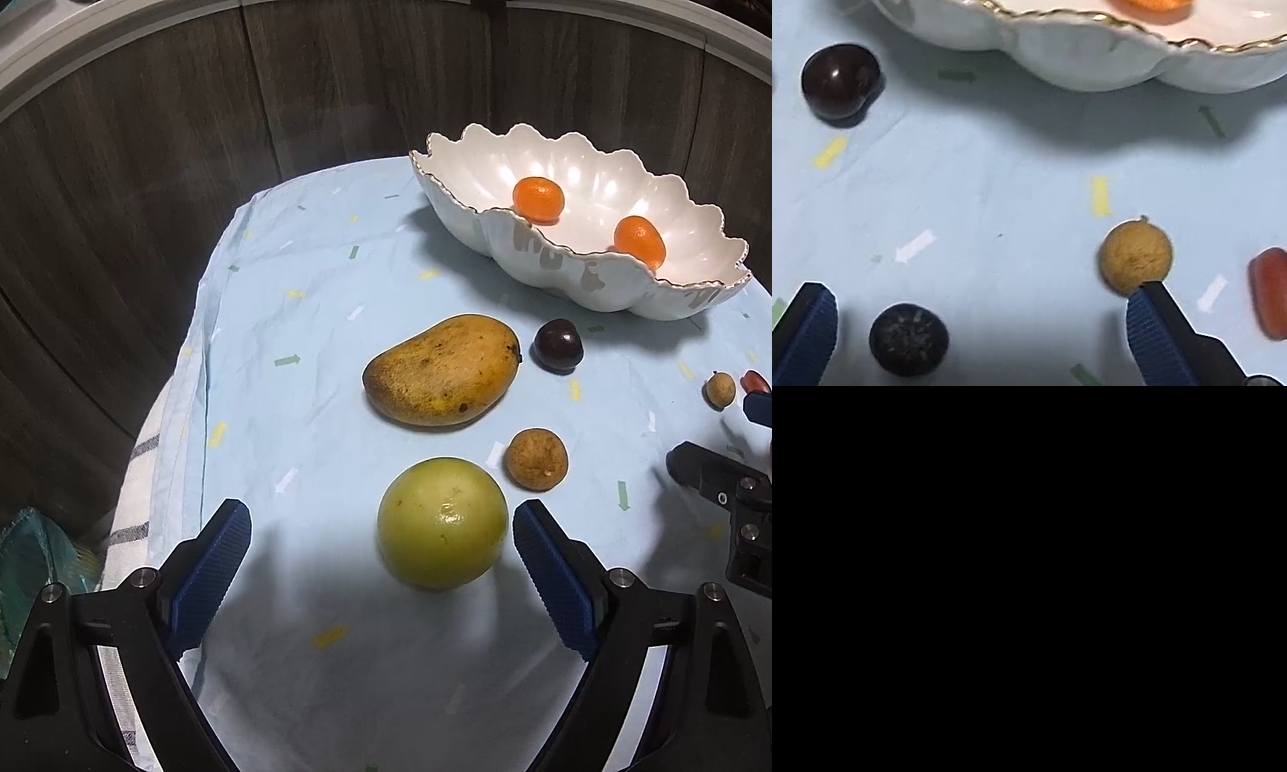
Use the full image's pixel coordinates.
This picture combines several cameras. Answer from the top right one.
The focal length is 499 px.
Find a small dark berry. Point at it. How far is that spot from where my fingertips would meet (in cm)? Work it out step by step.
Where the fingertips would meet: at (985, 292), depth ≈ 12.9 cm
Small dark berry: at (907, 337), depth ≈ 12.6 cm
Forward = object depth - fingertip depth = 12.6 - 12.9 = -0.3 cm
Right of the fingertips ≈ -2.1 cm
Down from the fingertips ≈ 1.2 cm
Distance = √(forward² + right² + down²) = √((-0.3)² + (-2.1)² + 1.2²) = 2.4 cm
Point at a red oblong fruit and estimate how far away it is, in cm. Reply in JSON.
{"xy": [1280, 291], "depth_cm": 13.2}
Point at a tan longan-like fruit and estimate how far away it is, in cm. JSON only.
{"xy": [1137, 256], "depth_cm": 13.3}
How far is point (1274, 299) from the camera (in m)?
0.132
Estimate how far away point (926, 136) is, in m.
0.176
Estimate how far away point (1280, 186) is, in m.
0.165
